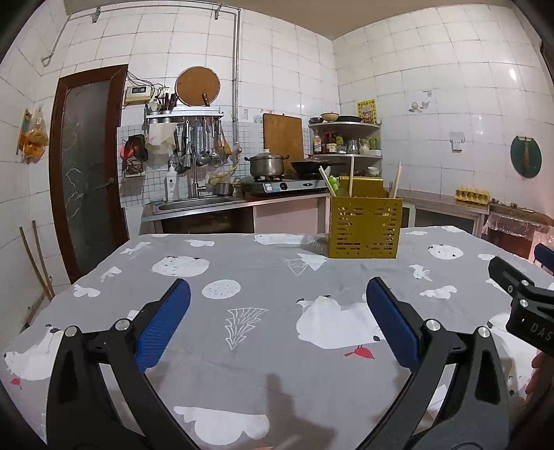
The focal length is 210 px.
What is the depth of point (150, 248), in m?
0.462
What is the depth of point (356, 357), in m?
0.178
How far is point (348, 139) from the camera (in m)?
2.065
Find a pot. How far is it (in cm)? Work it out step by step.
Pixel: (264, 164)
Endpoints: (266, 150), (268, 176)
Span in the image = sqrt((268 - 266)^2 + (176 - 150)^2) = 26 px
True span ≈ 18.4 cm
Distance = focal length * true span / span in the image = 210 * 18.4 / 26 = 148.6 cm
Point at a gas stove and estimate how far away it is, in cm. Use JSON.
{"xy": [287, 183], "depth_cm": 138.4}
